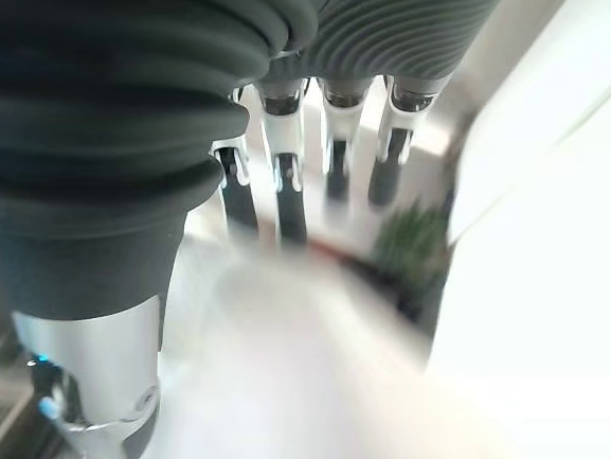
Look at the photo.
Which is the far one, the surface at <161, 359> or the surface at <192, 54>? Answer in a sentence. The surface at <161, 359> is more distant.
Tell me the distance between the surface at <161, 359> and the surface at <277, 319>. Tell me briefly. Approximately 4.5 centimetres.
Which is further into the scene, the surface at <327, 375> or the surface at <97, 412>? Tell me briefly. The surface at <327, 375>, by depth.
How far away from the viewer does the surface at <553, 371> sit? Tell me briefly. 64.4 centimetres from the camera.
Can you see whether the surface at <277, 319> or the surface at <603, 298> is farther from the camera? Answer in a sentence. That's the surface at <603, 298>.
